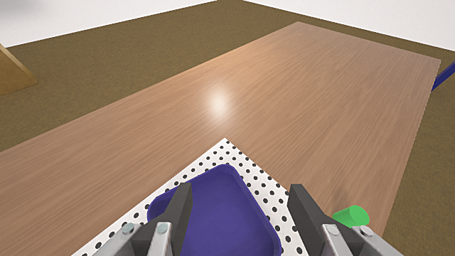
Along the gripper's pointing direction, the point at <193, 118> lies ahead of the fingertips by 14.6 in.
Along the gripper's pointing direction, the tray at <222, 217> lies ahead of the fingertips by 5.5 in.
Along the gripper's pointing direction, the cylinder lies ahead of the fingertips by 4.2 in.
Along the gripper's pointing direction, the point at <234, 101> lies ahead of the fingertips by 17.3 in.
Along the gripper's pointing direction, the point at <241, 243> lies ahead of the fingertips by 4.1 in.
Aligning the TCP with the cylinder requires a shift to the right.
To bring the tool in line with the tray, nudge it left.
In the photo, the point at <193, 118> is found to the left of the gripper.
